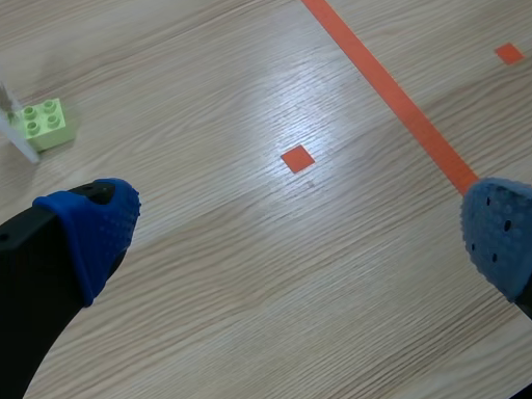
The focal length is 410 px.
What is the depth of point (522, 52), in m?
0.354
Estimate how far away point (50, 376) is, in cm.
27.2
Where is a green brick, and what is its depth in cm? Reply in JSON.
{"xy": [42, 122], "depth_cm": 33.3}
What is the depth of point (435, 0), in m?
0.383
